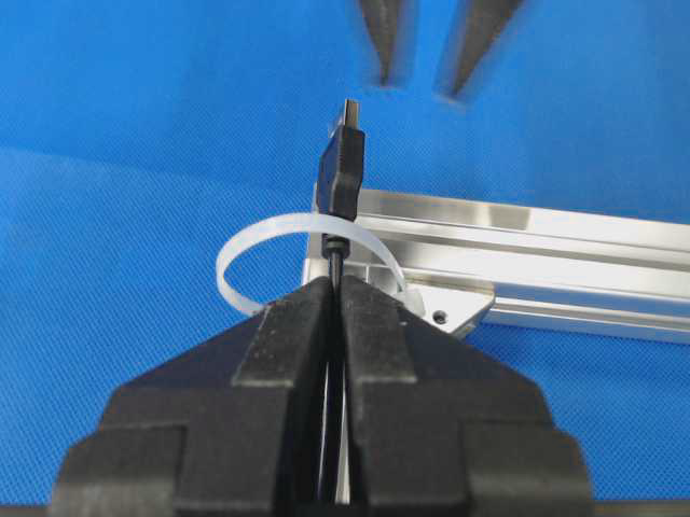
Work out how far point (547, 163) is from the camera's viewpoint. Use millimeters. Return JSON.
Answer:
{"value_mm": 264}
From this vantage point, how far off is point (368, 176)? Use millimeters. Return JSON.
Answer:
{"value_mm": 255}
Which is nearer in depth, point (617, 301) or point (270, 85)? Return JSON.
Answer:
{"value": "point (617, 301)"}
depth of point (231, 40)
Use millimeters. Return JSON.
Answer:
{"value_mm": 285}
